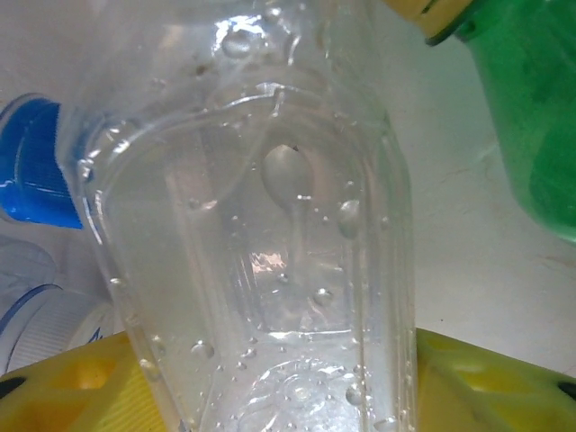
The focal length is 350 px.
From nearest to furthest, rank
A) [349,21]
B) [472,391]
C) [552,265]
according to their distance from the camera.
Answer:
[472,391] → [349,21] → [552,265]

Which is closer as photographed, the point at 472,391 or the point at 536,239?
the point at 472,391

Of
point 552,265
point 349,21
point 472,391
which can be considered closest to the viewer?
point 472,391

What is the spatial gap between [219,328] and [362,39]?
0.08 meters

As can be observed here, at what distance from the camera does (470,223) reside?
106 millimetres

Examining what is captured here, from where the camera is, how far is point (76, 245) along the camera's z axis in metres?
0.12

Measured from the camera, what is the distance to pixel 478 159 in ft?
0.32

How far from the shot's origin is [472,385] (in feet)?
0.23

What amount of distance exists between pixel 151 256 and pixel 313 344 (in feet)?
0.12

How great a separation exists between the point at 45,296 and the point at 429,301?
11.8 cm

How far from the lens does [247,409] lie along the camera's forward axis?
7.5 cm

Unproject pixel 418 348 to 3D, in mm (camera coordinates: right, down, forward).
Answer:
(29, 30, 79)

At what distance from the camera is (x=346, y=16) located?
0.282 feet

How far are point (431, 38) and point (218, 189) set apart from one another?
1.79 inches

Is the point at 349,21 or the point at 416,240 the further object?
the point at 416,240

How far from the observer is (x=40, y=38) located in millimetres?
97

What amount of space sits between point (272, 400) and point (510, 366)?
49 millimetres

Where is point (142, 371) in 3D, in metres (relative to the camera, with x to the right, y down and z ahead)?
(-0.028, 0.030, 0.069)

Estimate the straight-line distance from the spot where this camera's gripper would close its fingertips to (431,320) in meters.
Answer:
0.06

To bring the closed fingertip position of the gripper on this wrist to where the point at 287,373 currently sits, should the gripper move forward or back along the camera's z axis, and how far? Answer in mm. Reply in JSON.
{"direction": "back", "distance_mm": 19}

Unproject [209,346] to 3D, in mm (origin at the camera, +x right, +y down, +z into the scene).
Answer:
(-16, 26, 71)

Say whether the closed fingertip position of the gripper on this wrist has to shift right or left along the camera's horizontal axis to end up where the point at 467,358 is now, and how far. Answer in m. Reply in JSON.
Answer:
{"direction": "right", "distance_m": 0.036}

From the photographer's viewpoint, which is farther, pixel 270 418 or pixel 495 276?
pixel 495 276

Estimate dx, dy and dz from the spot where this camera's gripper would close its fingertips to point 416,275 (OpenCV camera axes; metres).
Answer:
(0.041, -0.014, 0.020)

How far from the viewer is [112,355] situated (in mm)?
73

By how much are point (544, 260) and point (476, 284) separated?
0.069ft

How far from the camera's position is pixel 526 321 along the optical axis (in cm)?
11.7
